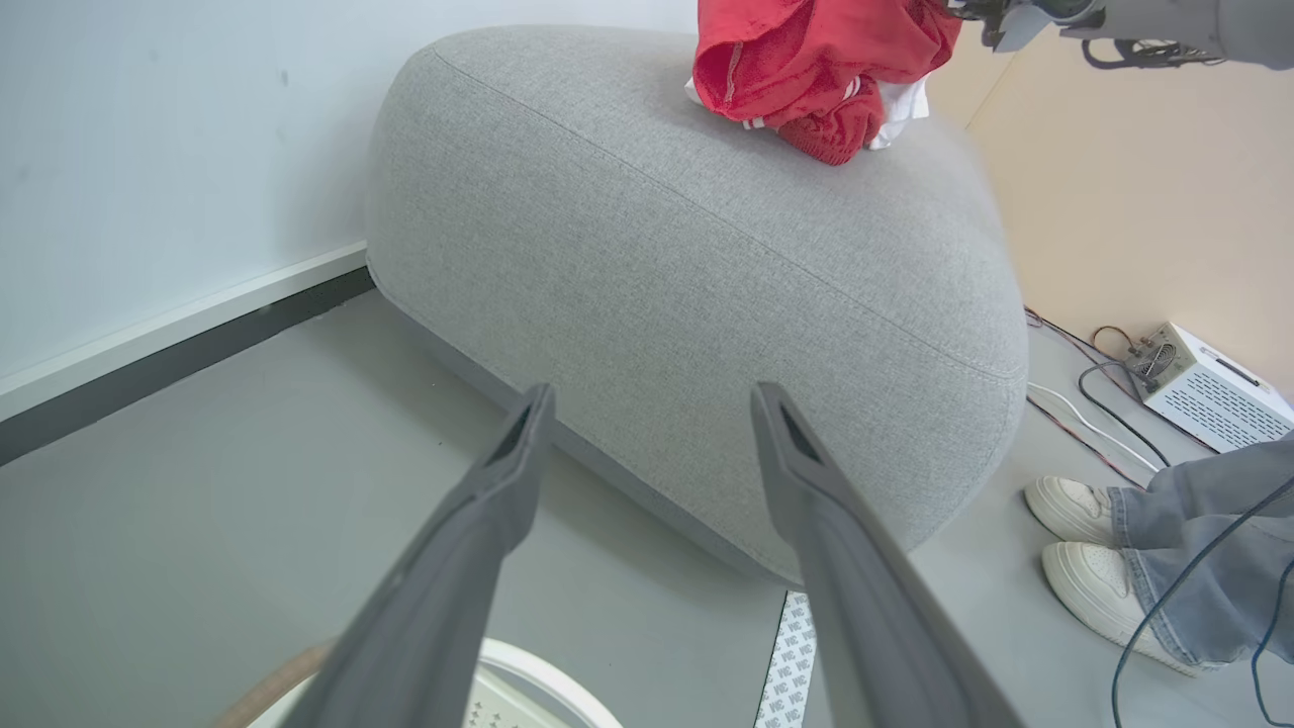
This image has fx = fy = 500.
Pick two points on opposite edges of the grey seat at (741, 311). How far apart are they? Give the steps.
Physical size: about 50.0 cm
Edges: (368, 180), (1022, 410)
Apparent size = sqrt((1022 - 368)^2 + (410 - 180)^2) = 693 px
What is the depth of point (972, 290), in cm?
32.7
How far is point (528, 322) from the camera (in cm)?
37.5
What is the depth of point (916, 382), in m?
0.296
